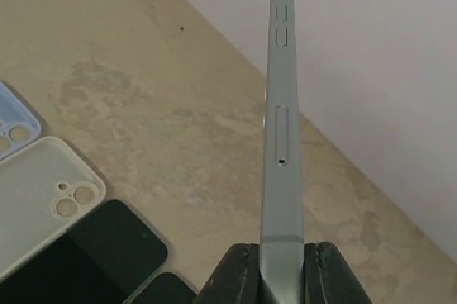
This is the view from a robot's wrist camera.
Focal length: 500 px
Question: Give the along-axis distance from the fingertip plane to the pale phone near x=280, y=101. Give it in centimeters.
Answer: around 3.6 centimeters

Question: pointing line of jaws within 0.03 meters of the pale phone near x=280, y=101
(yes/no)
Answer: yes

